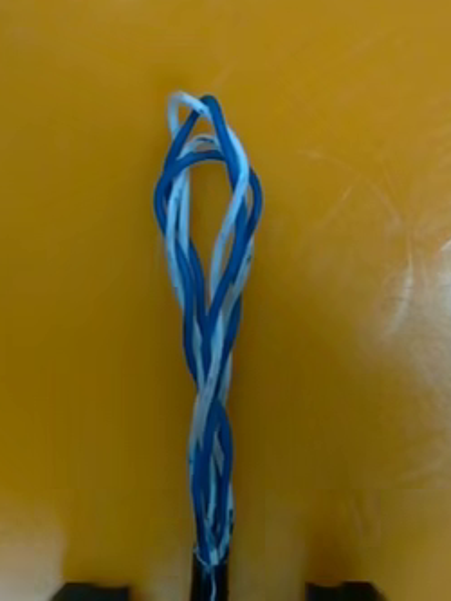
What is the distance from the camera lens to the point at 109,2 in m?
0.076

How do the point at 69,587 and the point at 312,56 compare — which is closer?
the point at 312,56

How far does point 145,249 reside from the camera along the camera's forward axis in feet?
0.280

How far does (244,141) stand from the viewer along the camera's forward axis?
0.082m

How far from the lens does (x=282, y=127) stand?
81mm

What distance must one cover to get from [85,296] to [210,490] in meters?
0.029

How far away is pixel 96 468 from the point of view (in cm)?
9.4

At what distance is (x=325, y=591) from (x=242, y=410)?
29 millimetres

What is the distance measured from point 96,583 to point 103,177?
5.6cm

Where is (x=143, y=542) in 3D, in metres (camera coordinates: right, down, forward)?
(-0.011, 0.033, 0.098)

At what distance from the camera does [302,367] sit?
0.299ft

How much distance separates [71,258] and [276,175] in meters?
0.026

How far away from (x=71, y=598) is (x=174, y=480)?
0.022 meters

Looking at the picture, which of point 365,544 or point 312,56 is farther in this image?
point 365,544

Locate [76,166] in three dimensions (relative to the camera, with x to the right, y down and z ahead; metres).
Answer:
(-0.017, -0.015, 0.082)

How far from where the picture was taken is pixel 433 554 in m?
0.101

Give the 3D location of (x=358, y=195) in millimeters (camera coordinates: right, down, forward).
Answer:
(16, -12, 84)

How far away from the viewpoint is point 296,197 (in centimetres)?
8.4

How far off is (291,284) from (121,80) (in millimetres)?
31

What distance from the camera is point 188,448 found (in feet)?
0.302
